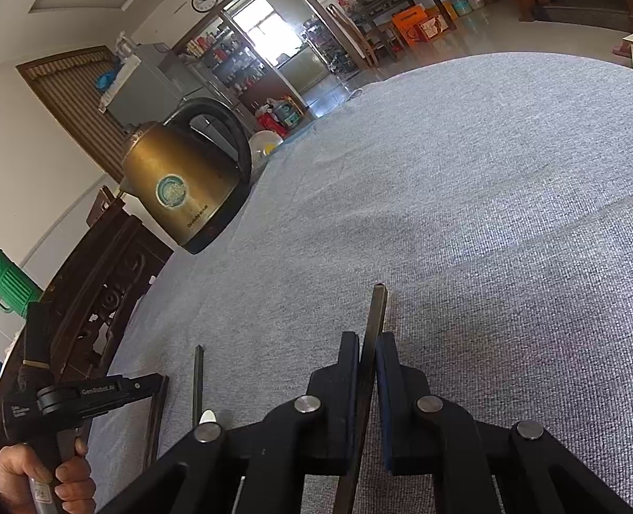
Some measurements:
Question: Is the held chopstick at 378,306 nearer to the point the photo was taken from than the surface at 183,203? Return a boolean.
Answer: true

Question: Report the point-to-point distance between the surface at 344,508 and the held chopstick at 378,306. (in cm) Reply in plain English.
Answer: The segment joining the surface at 344,508 and the held chopstick at 378,306 has a length of 9 cm.

Question: Tell me the distance from the camera to the surface at 205,268. (in cm) Reply in plain English.
Answer: The estimated depth of the surface at 205,268 from the camera is 42 cm.

Question: Camera-to-surface at 344,508 range (cm)? Reply in plain English.
Answer: The surface at 344,508 is at a depth of 9 cm.

